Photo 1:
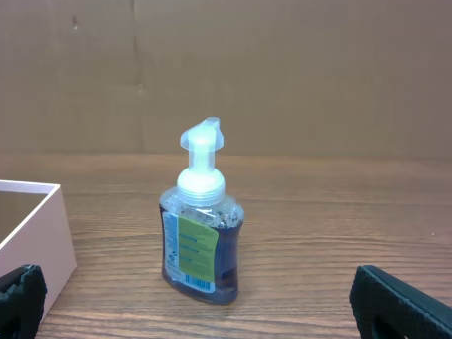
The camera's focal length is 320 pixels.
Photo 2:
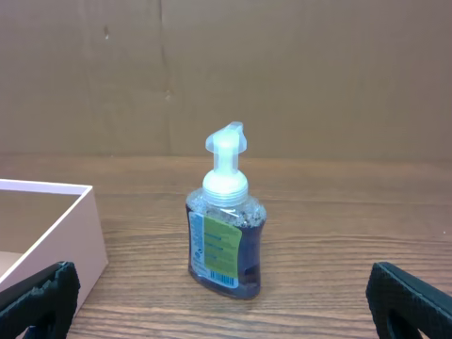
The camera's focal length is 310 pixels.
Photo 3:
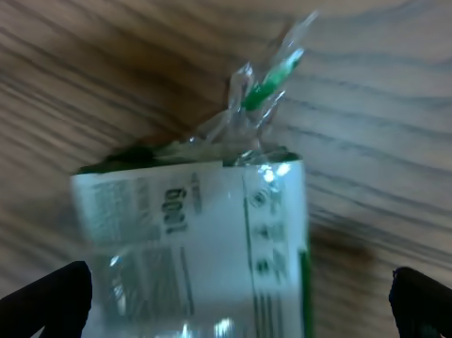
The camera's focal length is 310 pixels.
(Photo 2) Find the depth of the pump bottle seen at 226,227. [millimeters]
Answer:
277 millimetres
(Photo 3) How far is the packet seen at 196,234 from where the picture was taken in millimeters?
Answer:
74 millimetres
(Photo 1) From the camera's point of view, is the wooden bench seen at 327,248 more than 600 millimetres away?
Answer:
No
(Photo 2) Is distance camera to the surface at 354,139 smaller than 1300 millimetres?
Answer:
Yes
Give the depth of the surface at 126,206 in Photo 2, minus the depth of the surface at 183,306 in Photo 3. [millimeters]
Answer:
384 millimetres
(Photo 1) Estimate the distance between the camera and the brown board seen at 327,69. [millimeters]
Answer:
578 millimetres
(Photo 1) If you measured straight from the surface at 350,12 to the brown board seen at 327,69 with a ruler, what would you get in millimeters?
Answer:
92 millimetres
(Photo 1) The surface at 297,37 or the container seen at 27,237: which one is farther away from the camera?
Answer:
The surface at 297,37
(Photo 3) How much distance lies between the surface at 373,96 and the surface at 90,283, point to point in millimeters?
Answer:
108 millimetres
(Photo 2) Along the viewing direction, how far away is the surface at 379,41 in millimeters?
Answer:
537 millimetres
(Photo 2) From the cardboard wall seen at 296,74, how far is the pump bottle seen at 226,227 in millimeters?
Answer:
387 millimetres
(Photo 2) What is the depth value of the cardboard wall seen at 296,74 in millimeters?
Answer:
563 millimetres
